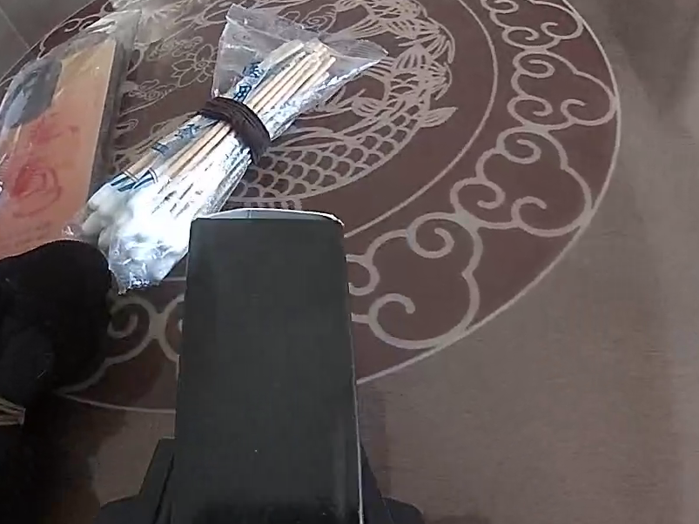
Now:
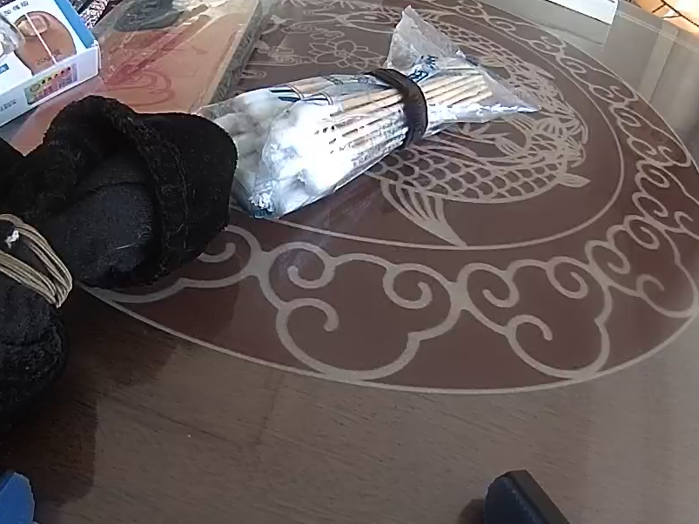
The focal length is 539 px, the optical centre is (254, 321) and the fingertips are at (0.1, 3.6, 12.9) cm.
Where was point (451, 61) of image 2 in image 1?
[277, 54]
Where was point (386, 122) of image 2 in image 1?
[221, 158]
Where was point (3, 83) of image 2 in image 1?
out of view
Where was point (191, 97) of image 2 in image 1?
[74, 188]
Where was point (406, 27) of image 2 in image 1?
[232, 31]
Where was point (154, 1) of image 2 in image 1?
[31, 81]
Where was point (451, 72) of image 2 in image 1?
[278, 68]
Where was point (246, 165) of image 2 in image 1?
[114, 258]
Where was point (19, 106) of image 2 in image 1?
out of view
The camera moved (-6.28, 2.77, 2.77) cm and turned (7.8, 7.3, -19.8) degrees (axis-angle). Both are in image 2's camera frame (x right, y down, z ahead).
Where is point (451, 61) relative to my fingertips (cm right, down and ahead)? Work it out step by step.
Match in image 1: (277, 54)
Lens distortion: too large to triangulate
Depth by eye ~ 18.9 cm
Right of the camera ~ 7.9 cm
Down from the camera ~ -10.5 cm
Offset = (right, down, depth) - fingertips = (7.9, -10.5, 18.9) - (0.1, 3.6, 12.9) = (7.8, -14.1, 6.0) cm
Between the fingers? no
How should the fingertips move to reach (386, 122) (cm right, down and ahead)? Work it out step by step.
Match in image 1: (221, 158)
Lens distortion: large, but it has little effect on this depth
Corrected for the turn = (221, 158) rotated by (-7.8, -7.3, 19.8) degrees = (199, 220)
Shift in x = 199 - 386 = -187 px
Pixels from centre = 199 - 254 = -55 px
Depth = (focal length * move right - pixels from centre * move ahead) / shift = (539 * (-6.28) - (-55) * 2.77) / (-187) = (-3384.92 - (-152.35)) / (-187) = -3232.57 / (-187) = 17.3 cm
Right of the camera ~ 4.6 cm
Down from the camera ~ -6.9 cm
Offset = (right, down, depth) - fingertips = (4.6, -6.9, 17.3) - (0.1, 3.6, 12.9) = (4.5, -10.5, 4.4) cm
Between the fingers? no
